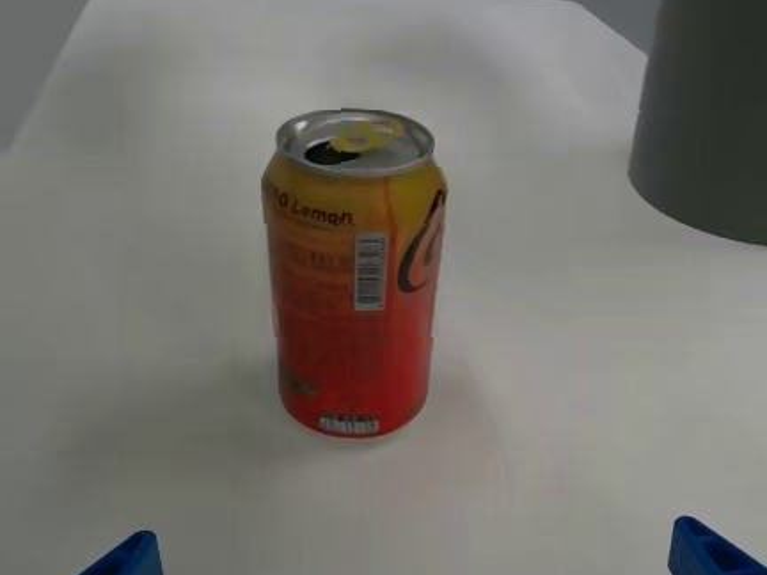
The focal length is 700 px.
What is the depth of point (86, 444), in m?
0.276
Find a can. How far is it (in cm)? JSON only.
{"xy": [355, 283], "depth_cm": 24.1}
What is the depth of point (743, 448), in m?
0.310
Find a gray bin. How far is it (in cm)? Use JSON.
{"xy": [753, 18], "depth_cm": 38.1}
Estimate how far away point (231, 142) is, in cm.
50.9
